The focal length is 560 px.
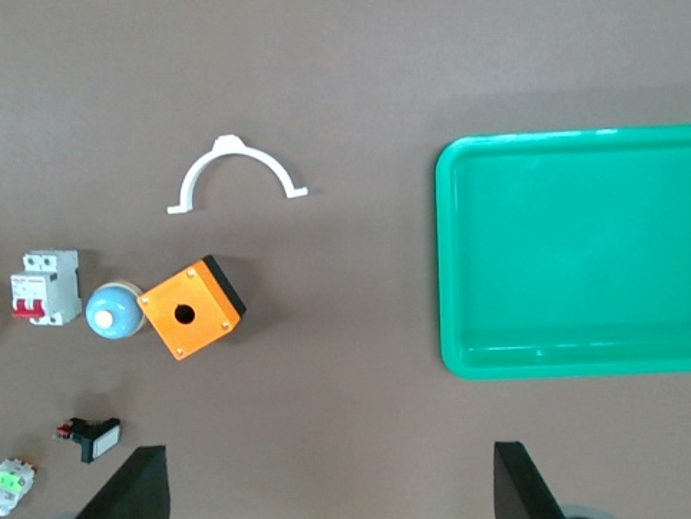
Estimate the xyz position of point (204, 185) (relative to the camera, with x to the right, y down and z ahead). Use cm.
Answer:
(-15.3, -8.1, 60.9)

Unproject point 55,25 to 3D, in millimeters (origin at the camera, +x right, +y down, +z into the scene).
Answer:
(-303, -245, 583)

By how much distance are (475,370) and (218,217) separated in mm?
329

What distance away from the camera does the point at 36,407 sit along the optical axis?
68.5 cm

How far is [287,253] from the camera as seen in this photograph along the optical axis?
61.9 centimetres

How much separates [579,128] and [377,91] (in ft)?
0.704

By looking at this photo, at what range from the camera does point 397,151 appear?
1.921 feet

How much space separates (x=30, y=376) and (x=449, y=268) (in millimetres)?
512

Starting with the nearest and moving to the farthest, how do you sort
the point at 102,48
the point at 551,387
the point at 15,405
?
the point at 102,48
the point at 551,387
the point at 15,405

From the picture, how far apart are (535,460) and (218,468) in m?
0.383

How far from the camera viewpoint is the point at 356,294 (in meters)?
0.624

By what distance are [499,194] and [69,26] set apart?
0.485m

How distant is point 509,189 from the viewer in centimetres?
58.5

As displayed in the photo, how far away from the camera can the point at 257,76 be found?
57.9cm

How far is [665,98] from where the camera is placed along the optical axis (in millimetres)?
553

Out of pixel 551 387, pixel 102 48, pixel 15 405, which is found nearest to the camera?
pixel 102 48

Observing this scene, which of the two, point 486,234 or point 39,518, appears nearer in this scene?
point 486,234

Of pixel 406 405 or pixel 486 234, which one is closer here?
pixel 486 234

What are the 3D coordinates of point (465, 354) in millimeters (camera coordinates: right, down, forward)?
(134, 106, 615)

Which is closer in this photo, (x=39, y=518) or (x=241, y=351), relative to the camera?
(x=241, y=351)

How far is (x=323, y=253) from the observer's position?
616mm

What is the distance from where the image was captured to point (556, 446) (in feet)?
2.122

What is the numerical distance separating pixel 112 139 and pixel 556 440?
0.609 m
